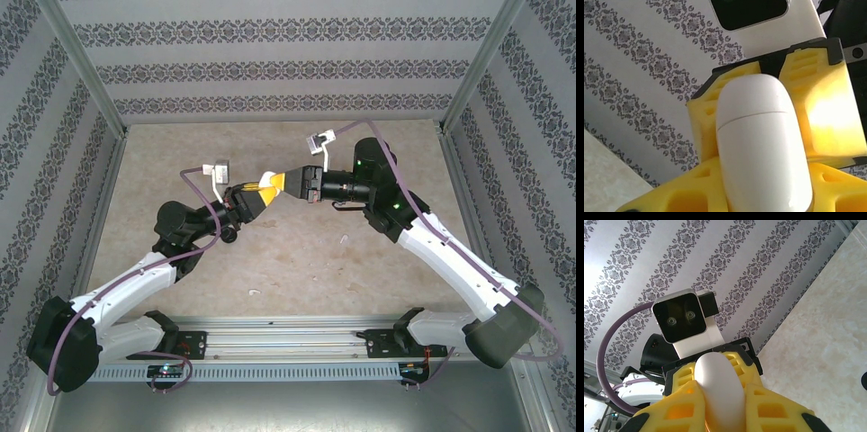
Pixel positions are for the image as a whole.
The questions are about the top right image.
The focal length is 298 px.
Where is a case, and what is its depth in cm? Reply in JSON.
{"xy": [762, 167], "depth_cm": 6.4}
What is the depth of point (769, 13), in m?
0.170
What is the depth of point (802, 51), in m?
0.147
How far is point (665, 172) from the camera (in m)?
0.744
